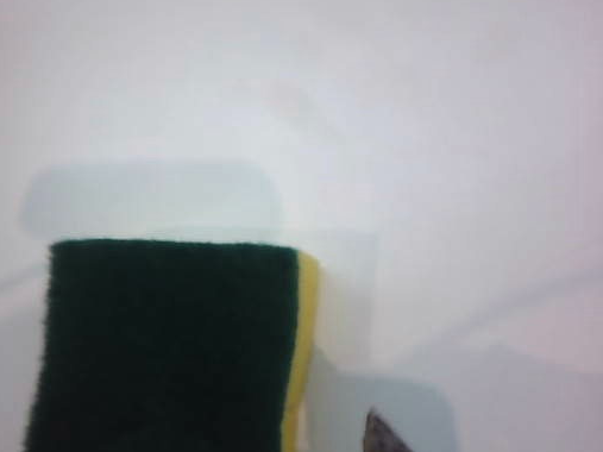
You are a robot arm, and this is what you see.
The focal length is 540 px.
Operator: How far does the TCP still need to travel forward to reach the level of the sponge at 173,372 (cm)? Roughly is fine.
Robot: 3 centimetres.
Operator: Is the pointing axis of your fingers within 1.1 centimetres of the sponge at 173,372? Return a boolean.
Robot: False
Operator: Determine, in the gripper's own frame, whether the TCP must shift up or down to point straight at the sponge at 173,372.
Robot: Down.
